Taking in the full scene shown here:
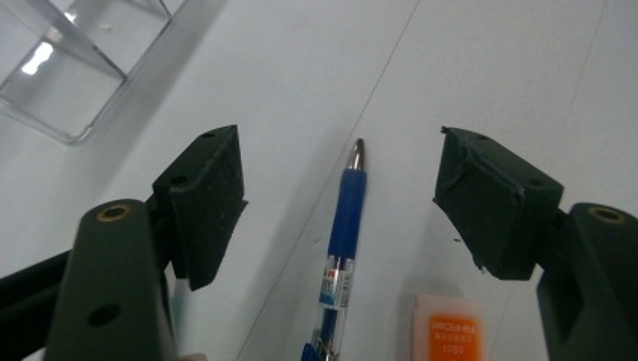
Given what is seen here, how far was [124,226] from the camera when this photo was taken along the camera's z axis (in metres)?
0.070

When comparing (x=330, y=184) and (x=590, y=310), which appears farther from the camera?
(x=330, y=184)

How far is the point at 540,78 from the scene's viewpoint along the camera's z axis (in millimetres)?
166

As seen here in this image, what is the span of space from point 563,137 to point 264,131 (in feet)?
0.479

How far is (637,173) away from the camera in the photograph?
0.152 m

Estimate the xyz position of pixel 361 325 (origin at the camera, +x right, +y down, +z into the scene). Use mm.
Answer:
(18, 61, 136)

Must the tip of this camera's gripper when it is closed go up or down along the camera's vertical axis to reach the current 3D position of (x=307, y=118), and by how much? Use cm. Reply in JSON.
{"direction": "up", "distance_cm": 2.6}

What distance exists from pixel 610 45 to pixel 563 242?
16.5cm

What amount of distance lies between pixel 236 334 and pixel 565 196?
15.9cm

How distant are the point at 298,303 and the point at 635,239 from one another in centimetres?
11.1

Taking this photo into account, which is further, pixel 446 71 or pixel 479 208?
pixel 446 71

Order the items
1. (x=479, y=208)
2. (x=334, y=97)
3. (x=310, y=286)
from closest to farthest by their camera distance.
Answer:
1. (x=479, y=208)
2. (x=310, y=286)
3. (x=334, y=97)

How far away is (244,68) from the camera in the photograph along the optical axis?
0.171 metres

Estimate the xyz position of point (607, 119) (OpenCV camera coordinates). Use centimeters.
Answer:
(14.2, -3.0, 16.0)

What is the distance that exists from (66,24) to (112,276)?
12.3 cm

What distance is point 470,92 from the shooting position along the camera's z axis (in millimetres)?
165

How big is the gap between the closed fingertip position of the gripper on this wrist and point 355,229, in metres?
0.042

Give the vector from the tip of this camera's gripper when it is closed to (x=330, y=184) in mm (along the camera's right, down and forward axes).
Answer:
(1, 6, 45)

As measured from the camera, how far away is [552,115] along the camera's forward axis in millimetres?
161

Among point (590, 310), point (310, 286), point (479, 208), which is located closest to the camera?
point (590, 310)

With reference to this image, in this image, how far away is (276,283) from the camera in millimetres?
142

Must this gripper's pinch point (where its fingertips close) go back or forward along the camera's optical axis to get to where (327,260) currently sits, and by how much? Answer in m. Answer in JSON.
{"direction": "forward", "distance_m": 0.028}

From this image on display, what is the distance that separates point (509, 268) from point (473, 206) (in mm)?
18

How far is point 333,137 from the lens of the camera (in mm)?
159

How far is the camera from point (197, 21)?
179mm

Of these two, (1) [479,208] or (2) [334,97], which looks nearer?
(1) [479,208]

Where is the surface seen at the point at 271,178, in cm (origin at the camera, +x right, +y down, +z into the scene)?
(-2.2, -0.1, 15.4)
